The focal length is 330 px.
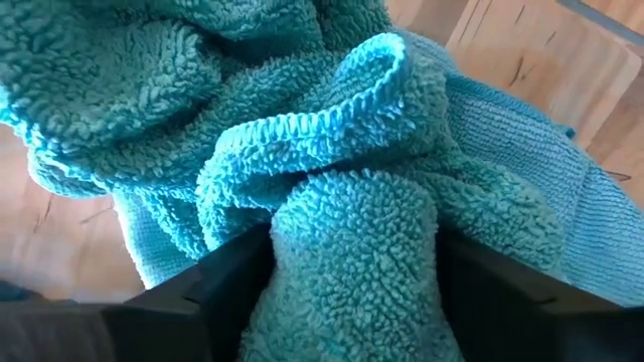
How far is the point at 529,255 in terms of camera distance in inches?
3.33

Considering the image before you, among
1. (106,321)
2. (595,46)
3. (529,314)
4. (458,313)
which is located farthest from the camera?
(595,46)

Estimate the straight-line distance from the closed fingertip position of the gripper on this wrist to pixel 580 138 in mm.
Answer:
136

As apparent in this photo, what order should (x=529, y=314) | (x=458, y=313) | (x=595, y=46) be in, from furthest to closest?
(x=595, y=46) → (x=458, y=313) → (x=529, y=314)

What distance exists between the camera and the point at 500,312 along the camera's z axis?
6.8 centimetres

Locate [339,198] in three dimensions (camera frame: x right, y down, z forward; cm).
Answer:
(0.4, 0.3, 7.6)

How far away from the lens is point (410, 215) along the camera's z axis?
7.7cm

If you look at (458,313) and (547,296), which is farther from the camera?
(458,313)

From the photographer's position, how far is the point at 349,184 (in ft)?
0.253

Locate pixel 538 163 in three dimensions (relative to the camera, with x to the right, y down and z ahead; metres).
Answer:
(0.075, -0.007, 0.112)

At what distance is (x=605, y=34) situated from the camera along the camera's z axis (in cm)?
14.9

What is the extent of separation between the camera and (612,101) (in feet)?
0.513

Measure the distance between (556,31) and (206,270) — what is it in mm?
179

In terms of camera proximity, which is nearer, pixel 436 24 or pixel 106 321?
pixel 106 321

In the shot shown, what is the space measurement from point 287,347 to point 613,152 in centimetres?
18.7

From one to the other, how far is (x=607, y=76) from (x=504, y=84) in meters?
0.048

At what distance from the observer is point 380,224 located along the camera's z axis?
2.94 inches

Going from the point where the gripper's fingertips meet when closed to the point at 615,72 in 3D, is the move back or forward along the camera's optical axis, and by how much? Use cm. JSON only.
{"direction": "forward", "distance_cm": 4.4}

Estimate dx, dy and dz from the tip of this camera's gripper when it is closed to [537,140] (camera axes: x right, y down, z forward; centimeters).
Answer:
(6.4, -3.4, 0.2)

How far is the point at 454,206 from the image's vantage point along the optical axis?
0.287 feet

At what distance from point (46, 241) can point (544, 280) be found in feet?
0.798

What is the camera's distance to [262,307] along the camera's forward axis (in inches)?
3.04

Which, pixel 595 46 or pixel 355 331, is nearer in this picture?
pixel 355 331

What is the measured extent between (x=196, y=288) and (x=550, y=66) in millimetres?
178

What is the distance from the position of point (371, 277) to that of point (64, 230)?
19.8cm

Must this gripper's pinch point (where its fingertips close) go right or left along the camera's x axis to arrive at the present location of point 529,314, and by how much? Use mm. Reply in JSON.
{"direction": "right", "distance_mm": 28}

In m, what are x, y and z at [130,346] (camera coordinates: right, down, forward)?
(-0.024, 0.020, 0.039)
